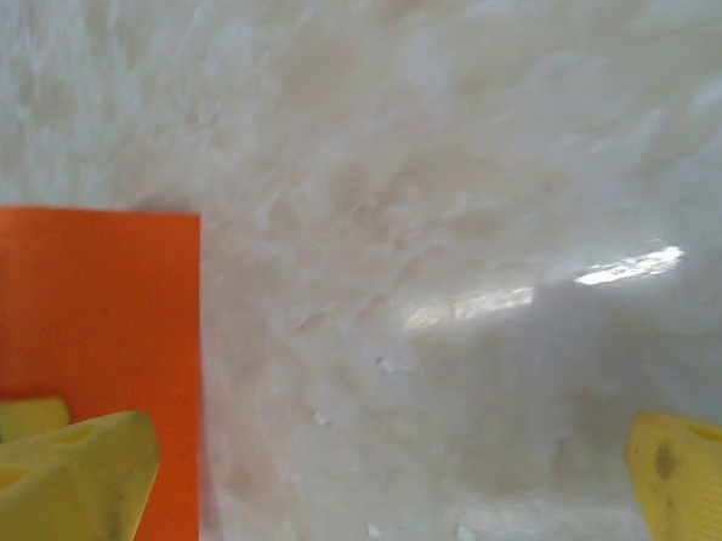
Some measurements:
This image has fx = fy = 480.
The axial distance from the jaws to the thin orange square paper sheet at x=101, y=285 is 15.6 cm.
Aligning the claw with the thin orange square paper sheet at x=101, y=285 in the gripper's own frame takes 15.6 cm left and 5.4 cm down.
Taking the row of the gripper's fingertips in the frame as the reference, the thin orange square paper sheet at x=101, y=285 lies above it.
